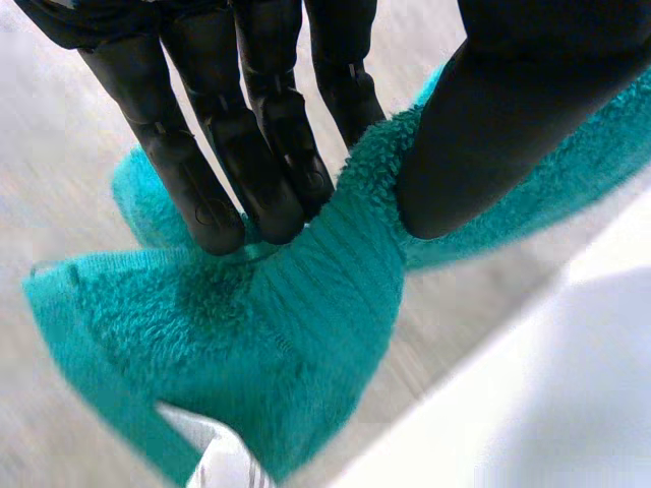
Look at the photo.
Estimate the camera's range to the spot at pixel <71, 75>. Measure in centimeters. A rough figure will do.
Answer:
Roughly 55 centimeters.
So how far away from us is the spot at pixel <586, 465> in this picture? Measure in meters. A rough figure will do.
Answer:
Estimated at 0.31 meters.
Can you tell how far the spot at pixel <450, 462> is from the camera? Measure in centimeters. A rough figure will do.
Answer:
About 42 centimeters from the camera.
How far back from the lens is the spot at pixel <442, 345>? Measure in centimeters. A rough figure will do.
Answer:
Somewhere near 61 centimeters.
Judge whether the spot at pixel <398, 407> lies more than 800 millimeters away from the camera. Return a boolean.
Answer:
False
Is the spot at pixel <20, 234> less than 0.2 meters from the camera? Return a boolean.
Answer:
False
